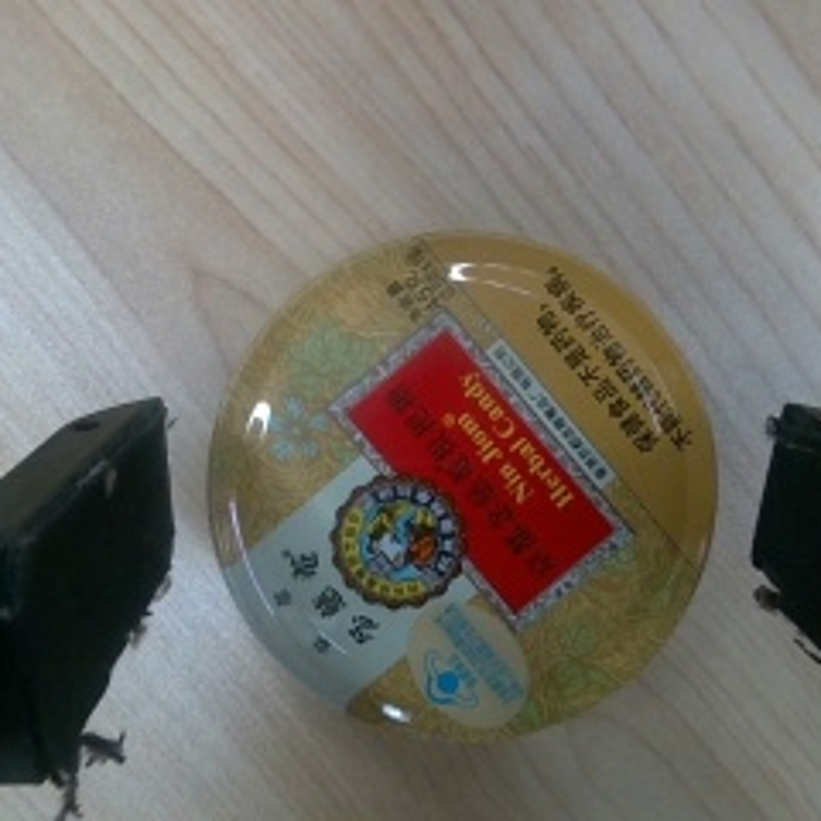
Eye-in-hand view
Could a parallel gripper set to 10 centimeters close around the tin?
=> Yes
